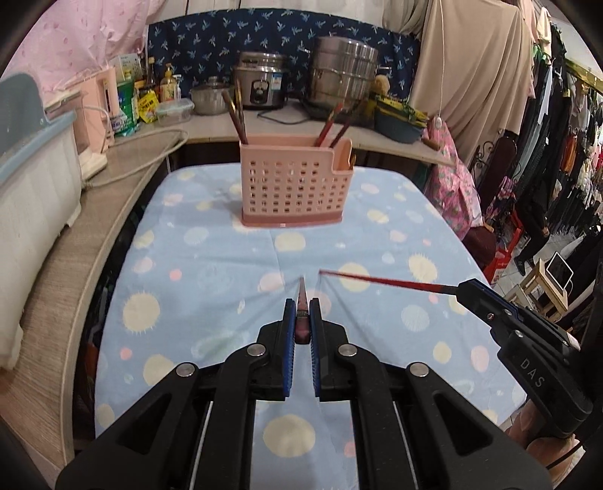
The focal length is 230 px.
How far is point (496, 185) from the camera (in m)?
1.046
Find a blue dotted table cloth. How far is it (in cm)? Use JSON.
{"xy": [202, 279], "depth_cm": 30.6}
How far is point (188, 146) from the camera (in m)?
0.676
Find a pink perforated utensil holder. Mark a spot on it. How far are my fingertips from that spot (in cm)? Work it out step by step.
Where the fingertips would meet: at (301, 304), depth ≈ 13.1 cm
Pink perforated utensil holder: at (294, 182), depth ≈ 35.1 cm
Ahead = object depth - fingertip depth = 35.1 - 13.1 = 22.0 cm
Right of the fingertips ≈ -1.2 cm
Down from the fingertips ≈ -13.0 cm
Distance = √(ahead² + right² + down²) = √(22.0² + (-1.2)² + (-13.0)²) = 25.6 cm
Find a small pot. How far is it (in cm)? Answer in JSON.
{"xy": [206, 96], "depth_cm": 69.0}
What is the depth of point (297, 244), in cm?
37.8
